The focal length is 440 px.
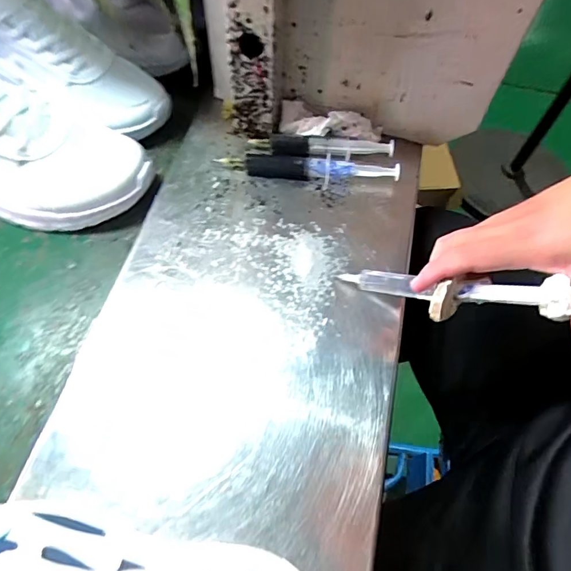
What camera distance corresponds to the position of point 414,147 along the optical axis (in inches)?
17.95

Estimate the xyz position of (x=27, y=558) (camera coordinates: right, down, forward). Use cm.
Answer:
(-12.7, 13.5, 22.0)

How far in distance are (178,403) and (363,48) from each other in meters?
0.333

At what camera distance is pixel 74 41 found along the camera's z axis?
43.0cm

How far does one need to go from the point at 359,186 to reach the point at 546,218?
18.5 cm

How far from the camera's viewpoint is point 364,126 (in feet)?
1.403

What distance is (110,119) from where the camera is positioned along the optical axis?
0.463 meters

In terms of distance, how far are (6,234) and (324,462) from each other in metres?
0.352

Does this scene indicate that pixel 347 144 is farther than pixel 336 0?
Yes

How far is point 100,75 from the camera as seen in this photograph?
0.443 meters

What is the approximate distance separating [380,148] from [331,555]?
0.357 metres

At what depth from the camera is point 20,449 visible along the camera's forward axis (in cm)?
33.3

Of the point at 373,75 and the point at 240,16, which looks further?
the point at 373,75

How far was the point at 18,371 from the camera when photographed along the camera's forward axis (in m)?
0.359

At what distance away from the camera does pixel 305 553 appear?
0.911 feet

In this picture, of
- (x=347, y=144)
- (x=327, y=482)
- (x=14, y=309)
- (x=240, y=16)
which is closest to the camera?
(x=327, y=482)

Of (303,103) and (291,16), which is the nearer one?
(291,16)

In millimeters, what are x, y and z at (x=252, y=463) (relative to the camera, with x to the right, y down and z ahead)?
(-22, 125, 305)

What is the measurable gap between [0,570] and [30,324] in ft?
0.679

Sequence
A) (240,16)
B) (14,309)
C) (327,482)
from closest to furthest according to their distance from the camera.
(327,482) → (240,16) → (14,309)

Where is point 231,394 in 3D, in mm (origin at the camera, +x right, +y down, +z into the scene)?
(-40, 82, 329)

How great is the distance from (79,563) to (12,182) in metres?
0.322

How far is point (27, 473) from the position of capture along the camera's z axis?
0.295 meters
